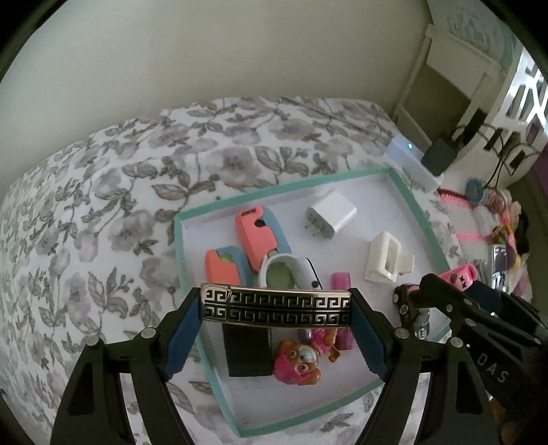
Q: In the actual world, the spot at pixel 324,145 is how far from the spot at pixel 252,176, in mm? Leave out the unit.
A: 128
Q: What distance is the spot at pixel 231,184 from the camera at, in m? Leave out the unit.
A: 0.261
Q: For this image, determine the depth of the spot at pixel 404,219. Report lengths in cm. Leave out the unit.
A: 25.2
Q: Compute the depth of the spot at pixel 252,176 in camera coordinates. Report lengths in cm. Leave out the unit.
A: 26.8
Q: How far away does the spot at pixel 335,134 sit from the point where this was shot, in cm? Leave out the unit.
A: 31.7
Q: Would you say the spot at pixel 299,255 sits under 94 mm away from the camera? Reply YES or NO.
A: NO
